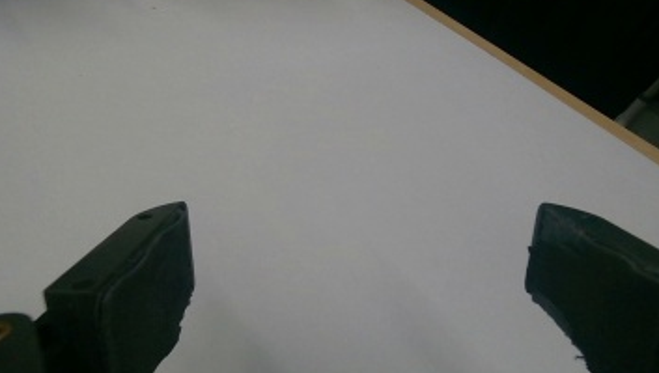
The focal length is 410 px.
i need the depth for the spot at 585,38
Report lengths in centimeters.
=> 140.3 cm
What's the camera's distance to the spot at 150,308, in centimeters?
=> 7.2 cm
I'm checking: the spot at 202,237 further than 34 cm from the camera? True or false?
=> False
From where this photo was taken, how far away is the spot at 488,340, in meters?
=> 0.169 m
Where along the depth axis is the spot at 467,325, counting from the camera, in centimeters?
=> 17.2 cm
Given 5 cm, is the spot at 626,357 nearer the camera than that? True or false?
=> False
